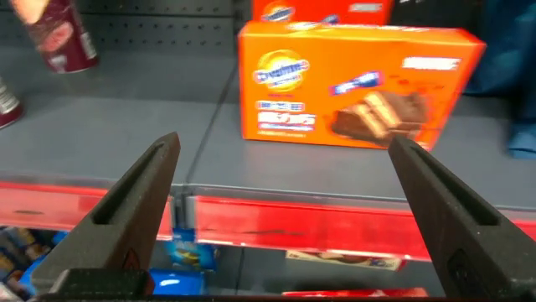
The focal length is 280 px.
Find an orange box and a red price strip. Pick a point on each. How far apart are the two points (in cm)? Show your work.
Orange box: at (352, 84), depth ≈ 24.4 cm
Red price strip: at (336, 222), depth ≈ 22.7 cm
Difference across the image ≈ 12.0 cm
Depth difference = 24.4 − 22.7 = 1.7 cm
Total distance = √(difference across the image² + depth difference²) = √(12.0² + 1.7²) = 12.1 cm
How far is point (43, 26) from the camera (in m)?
0.350
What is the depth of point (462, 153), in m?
0.276
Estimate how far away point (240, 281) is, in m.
0.601
